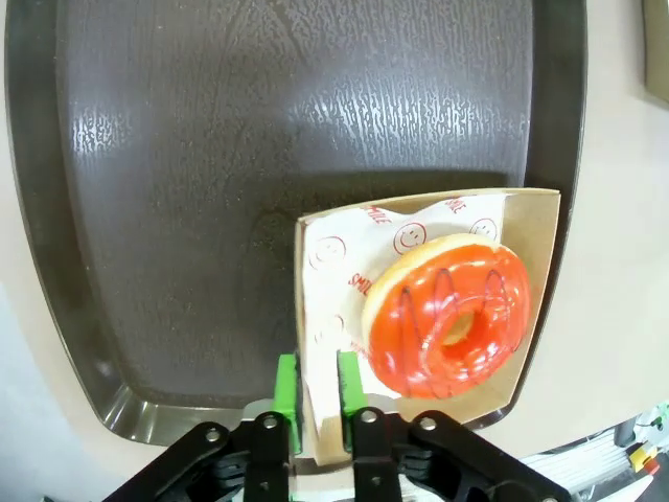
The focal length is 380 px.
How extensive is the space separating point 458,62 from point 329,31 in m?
0.063

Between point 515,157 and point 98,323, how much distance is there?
10.38 inches

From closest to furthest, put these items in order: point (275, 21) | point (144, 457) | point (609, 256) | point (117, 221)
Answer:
point (275, 21)
point (117, 221)
point (609, 256)
point (144, 457)

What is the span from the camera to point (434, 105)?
16.9 cm

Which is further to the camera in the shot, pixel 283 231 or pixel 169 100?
pixel 283 231

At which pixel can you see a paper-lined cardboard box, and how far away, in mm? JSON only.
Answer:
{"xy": [534, 261], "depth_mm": 183}

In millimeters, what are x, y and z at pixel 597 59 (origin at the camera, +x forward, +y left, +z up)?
(165, -158, 118)

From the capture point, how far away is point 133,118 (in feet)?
0.522

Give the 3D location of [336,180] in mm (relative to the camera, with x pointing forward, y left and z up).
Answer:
(181, -1, 36)

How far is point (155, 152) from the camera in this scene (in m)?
0.167

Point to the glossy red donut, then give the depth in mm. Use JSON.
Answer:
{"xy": [448, 313], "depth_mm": 153}

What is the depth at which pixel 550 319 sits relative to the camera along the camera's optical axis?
0.236m

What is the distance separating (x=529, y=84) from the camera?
16.7 cm

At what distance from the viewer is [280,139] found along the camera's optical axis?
0.560 ft

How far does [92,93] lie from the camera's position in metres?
0.151

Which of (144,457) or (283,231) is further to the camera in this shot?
(144,457)

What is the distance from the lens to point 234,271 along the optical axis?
0.196m

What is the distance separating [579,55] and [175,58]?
0.639ft

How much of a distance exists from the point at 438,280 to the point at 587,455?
30.60 inches
